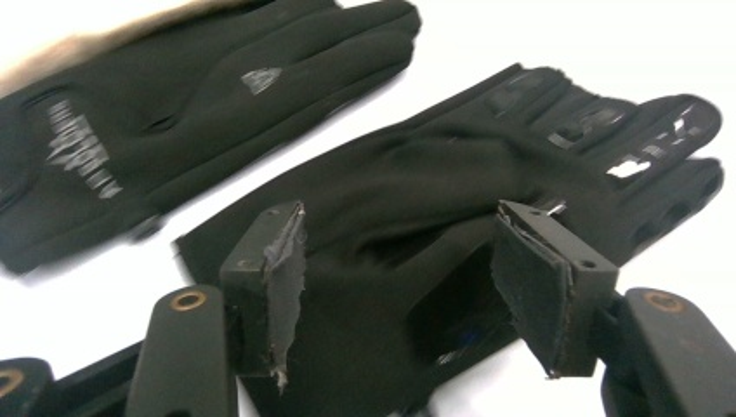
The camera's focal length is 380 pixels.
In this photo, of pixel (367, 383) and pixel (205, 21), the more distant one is pixel (205, 21).
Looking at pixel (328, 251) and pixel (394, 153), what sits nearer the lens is pixel (328, 251).
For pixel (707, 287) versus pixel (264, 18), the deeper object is pixel (264, 18).
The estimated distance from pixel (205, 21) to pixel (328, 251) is 14 centimeters.
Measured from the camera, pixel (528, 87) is 18 centimeters away.
